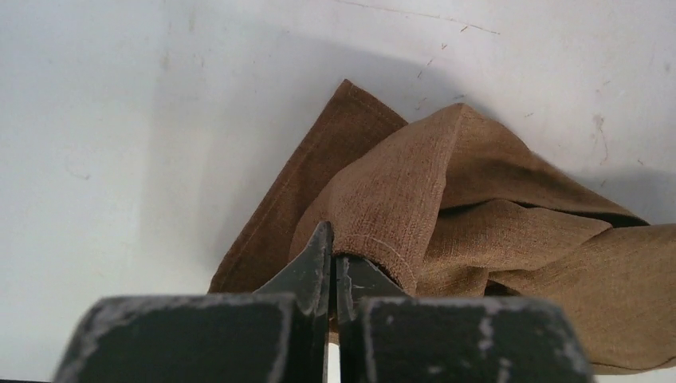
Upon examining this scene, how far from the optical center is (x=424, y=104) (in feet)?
0.821

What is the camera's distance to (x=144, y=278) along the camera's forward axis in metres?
0.242

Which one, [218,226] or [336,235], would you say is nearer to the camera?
[336,235]

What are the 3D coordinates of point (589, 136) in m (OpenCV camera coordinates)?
(0.202, -0.046, 0.275)

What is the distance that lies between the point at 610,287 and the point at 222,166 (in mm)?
294

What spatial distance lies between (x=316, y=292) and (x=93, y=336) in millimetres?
51

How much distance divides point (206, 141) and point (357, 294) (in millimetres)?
191

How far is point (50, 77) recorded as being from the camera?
8.35 inches

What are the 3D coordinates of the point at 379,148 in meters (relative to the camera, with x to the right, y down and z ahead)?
(0.023, -0.026, 0.203)

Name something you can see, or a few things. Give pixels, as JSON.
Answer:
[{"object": "napkin", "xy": [446, 183]}]

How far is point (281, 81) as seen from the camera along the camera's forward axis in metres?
0.233

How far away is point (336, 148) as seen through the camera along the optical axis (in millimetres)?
240

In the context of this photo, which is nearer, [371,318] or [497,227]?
[371,318]

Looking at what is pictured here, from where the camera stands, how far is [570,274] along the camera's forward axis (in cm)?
24.0

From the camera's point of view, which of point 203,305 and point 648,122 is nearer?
point 203,305

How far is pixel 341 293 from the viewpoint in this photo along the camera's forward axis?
0.079 m

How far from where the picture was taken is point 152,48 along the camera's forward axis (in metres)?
0.218

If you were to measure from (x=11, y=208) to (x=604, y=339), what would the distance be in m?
0.439
